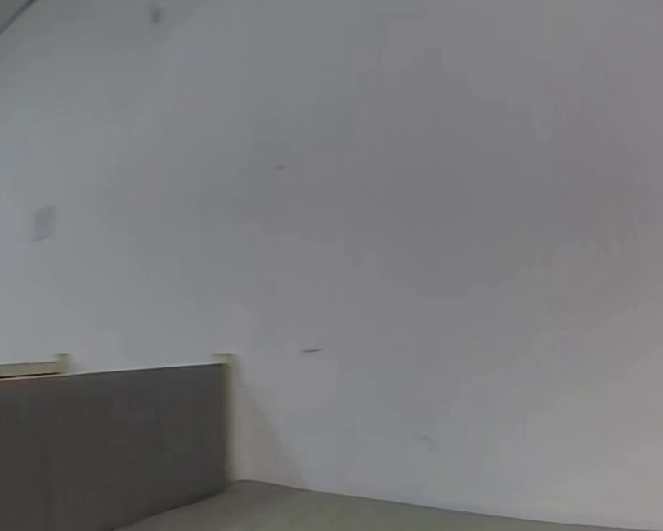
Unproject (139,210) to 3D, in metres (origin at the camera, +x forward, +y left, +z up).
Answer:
(1.625, 0.695, 0.227)

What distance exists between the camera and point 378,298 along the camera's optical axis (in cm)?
121.1

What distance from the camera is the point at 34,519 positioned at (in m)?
0.66

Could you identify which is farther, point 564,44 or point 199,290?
point 199,290

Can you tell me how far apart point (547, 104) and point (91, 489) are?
1415 mm

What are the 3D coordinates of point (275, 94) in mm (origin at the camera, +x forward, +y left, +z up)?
(1444, 163, 554)

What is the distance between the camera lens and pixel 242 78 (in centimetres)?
151.0

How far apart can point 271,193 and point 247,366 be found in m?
0.52

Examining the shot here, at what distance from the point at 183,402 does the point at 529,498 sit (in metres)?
0.91

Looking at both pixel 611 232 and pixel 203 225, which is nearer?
pixel 611 232

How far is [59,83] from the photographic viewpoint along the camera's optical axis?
2.04 metres

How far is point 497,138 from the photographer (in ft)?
3.75

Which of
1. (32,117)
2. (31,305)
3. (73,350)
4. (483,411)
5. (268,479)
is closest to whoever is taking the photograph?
(483,411)

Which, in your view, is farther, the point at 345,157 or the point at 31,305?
the point at 31,305

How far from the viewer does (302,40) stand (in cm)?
143.3

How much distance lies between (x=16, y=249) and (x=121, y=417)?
1.63 meters

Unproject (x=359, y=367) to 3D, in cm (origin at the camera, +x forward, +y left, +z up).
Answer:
(119.9, -7.6, -26.5)

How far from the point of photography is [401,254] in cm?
120.2

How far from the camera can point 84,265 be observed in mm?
1732

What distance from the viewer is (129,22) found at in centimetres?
185.4

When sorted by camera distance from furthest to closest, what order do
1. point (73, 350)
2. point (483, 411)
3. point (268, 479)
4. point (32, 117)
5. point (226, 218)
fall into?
point (32, 117), point (73, 350), point (226, 218), point (268, 479), point (483, 411)

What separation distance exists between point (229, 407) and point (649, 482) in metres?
1.16

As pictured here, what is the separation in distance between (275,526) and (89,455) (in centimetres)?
44.4
